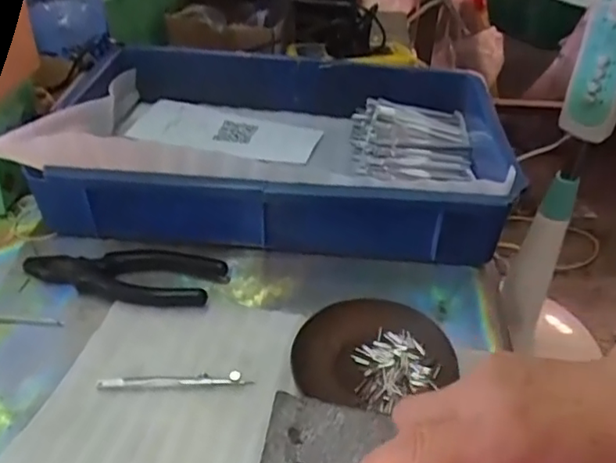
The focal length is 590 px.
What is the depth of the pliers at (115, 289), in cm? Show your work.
Edges: (23, 263), (228, 281)
Physical size across the line of sight ~ 17.0 cm
Size in pixels = sqrt((228 - 23)**2 + (281 - 263)**2) = 206 px
Distance from the camera = focal length * physical size / size in pixels = 590 * 17.0 / 206 = 48.7 cm
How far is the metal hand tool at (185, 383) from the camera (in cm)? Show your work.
Edges: (96, 384), (251, 381)
Physical size across the line of sight ~ 11.0 cm
Size in pixels = sqrt((251 - 96)**2 + (384 - 381)**2) = 155 px
Distance from the camera = focal length * physical size / size in pixels = 590 * 11.0 / 155 = 41.9 cm
